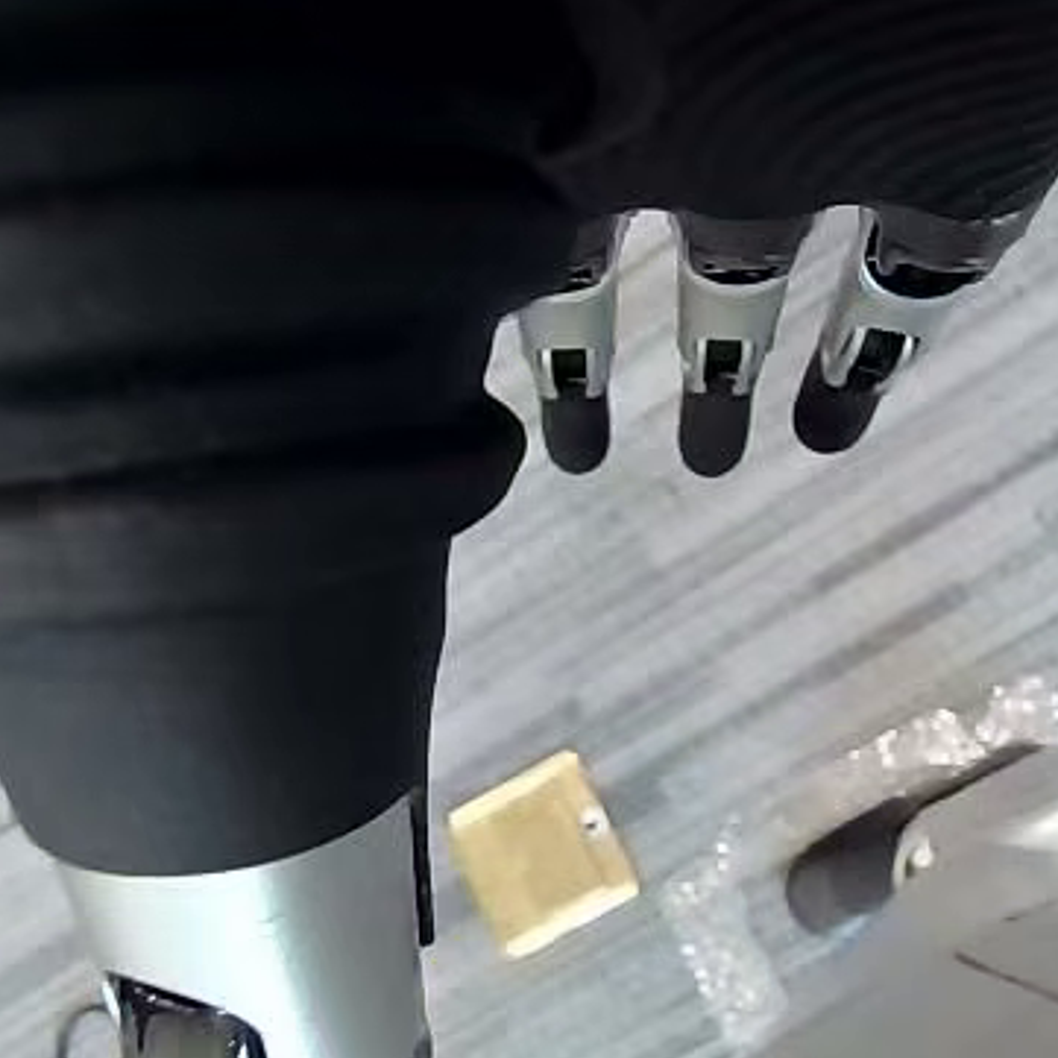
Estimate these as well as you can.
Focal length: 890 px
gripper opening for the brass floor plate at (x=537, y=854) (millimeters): 116
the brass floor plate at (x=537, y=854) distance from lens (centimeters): 65.5
